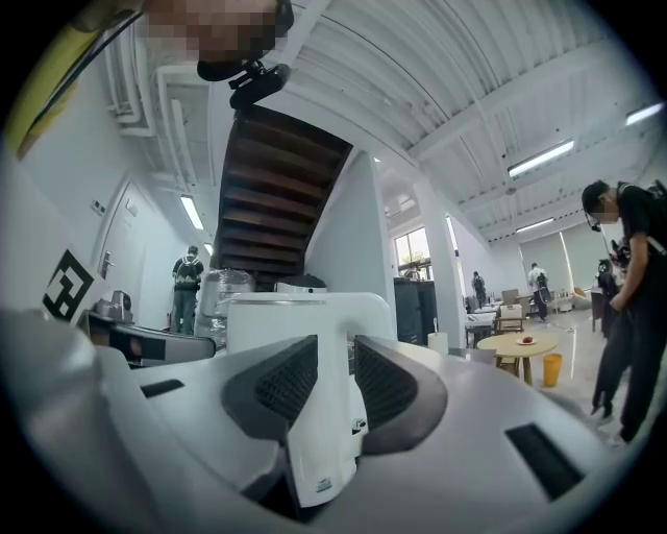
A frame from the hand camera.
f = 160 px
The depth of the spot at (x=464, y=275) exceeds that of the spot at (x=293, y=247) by 2.1 m.
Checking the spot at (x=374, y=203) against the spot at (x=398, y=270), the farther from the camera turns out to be the spot at (x=398, y=270).
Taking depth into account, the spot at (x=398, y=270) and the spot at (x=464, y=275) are 2.4 m apart.
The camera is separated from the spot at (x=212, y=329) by 1.2 m.
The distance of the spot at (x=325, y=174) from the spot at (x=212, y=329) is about 2.1 m.
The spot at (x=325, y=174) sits 1.8 m from the camera.
